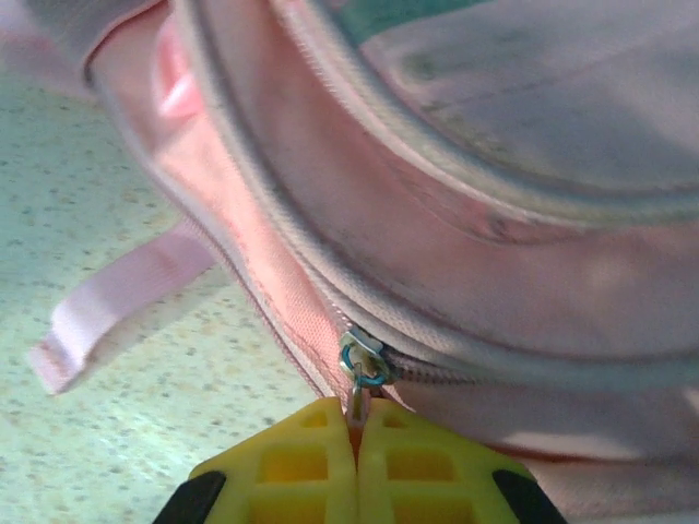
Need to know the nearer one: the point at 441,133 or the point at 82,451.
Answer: point at 441,133
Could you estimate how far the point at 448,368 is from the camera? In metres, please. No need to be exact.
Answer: 0.09
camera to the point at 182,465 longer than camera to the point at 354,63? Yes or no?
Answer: Yes.
